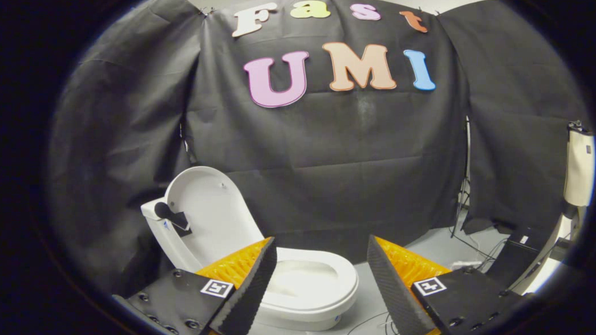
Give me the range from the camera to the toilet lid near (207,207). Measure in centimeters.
The camera is 56.2 centimeters from the toilet lid near (207,207).
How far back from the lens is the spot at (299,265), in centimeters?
Somewhere near 54.3 centimeters.
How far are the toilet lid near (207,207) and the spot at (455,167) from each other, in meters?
I get 1.244 meters.
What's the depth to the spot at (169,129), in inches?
It's roughly 27.2 inches from the lens.
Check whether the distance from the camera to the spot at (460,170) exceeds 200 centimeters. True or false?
false
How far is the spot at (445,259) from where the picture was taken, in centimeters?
67.9 centimeters.
